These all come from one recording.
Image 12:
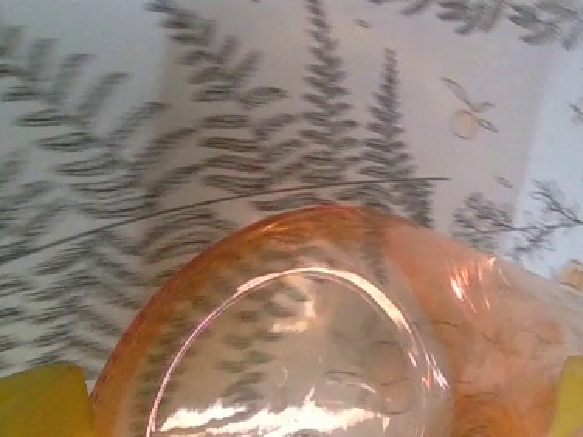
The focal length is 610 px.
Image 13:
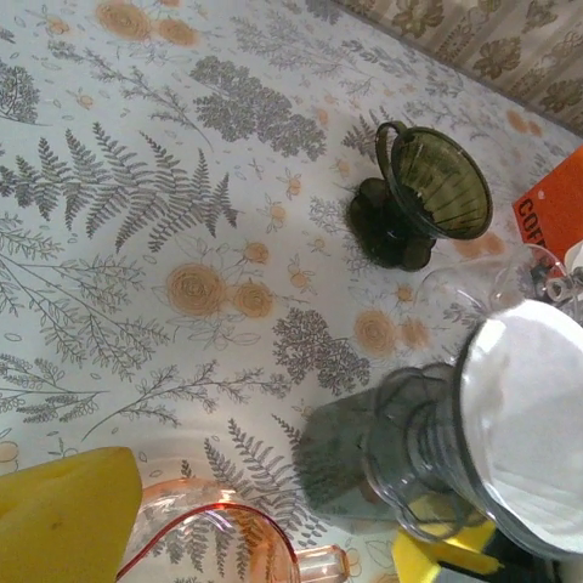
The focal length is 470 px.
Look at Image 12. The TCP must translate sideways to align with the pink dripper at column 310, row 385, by 0.003 m to the left.
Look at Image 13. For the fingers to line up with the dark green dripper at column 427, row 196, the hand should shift 0.056 m to the right.
